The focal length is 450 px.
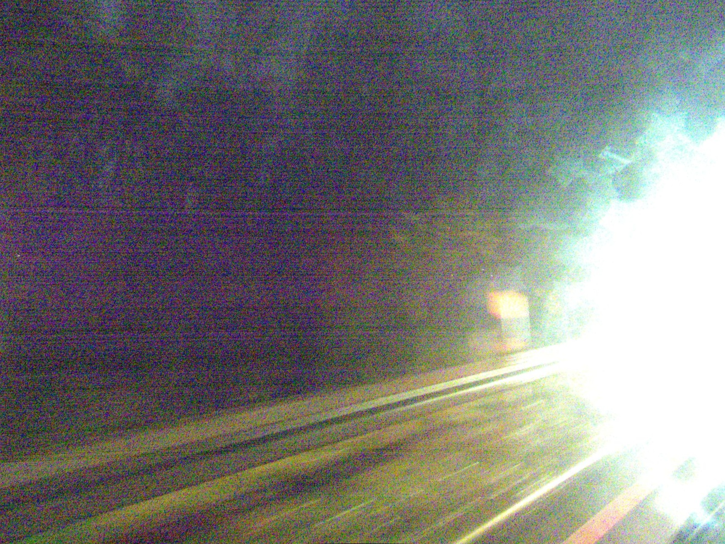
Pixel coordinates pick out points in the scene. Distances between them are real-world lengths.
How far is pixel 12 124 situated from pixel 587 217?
1592 centimetres

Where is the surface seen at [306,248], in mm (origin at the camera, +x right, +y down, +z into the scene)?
(-887, -366, 7161)

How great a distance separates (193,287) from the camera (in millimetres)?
6776

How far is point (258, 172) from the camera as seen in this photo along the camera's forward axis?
4795cm

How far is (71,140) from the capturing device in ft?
26.0

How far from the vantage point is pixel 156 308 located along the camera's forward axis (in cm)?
510

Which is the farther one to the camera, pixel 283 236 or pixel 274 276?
pixel 283 236

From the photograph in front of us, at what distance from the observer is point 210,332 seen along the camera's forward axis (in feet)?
18.9

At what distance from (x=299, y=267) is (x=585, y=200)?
1136cm

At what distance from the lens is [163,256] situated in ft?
23.1

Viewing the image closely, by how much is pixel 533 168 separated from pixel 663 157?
13.8 meters

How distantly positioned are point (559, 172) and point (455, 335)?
43302 mm

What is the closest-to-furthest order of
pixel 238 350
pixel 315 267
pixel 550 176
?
pixel 315 267 < pixel 238 350 < pixel 550 176

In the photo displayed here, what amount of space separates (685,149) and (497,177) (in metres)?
18.6

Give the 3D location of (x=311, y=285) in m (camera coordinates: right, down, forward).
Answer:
(-0.93, 0.24, 8.20)

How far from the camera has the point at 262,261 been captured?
7.19 meters

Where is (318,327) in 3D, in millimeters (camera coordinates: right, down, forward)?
(-720, 861, 7290)

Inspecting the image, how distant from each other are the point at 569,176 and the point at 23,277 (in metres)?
48.6

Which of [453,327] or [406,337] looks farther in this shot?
[453,327]

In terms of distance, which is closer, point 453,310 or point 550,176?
point 453,310

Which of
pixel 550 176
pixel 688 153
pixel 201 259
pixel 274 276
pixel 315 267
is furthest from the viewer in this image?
pixel 550 176

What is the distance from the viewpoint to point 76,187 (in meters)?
7.33

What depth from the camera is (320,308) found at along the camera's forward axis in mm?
7340
